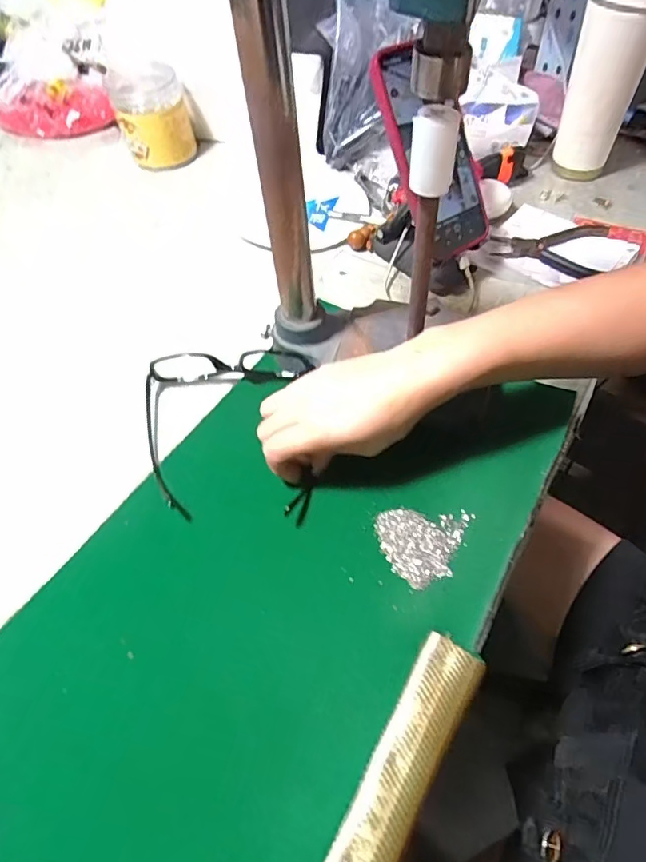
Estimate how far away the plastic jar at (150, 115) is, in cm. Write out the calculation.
Edge pixels: (136, 61), (169, 170)
Physical size ≈ 13.6 cm
Size in pixels = √((169 − 136)² + (170 − 61)²) = 114 px
Focal length ≈ 510 px
Distance from the camera = focal length × physical size / size in pixels = 510 × 13.6 / 114 = 60.8 cm
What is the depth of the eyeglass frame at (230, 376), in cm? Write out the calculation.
Edge pixels: (293, 353), (169, 508)
Physical size ≈ 16.1 cm
Size in pixels = √((293 − 169)² + (508 − 353)²) = 198 px
Distance from the camera = focal length × physical size / size in pixels = 510 × 16.1 / 198 = 41.5 cm
